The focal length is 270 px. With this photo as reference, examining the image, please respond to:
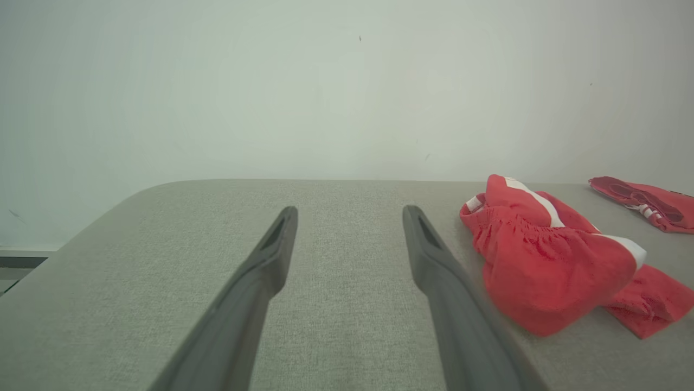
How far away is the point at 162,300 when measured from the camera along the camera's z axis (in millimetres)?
232

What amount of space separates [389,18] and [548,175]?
1.925ft

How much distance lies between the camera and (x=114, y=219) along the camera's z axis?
0.357 metres

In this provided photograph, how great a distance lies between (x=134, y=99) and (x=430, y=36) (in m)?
0.643

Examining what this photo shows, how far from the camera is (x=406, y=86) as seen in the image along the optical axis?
1.897 feet

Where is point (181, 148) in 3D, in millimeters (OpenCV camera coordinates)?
(-384, -135, 595)

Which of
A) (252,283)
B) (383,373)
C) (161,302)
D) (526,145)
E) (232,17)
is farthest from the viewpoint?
(526,145)

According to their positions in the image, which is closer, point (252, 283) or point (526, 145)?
point (252, 283)

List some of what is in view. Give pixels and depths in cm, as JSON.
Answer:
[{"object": "garment", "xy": [547, 260], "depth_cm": 22.1}]

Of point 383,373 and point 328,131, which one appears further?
point 328,131

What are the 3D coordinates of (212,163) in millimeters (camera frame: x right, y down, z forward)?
(-322, -105, 616)

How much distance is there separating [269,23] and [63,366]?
0.584 metres

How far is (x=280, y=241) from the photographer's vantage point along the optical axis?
8.9 centimetres

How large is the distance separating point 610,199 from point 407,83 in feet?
1.495

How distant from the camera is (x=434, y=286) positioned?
82 millimetres

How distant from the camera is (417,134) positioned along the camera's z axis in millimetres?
628

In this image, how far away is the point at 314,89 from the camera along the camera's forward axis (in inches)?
22.28

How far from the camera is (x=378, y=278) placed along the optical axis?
0.261m
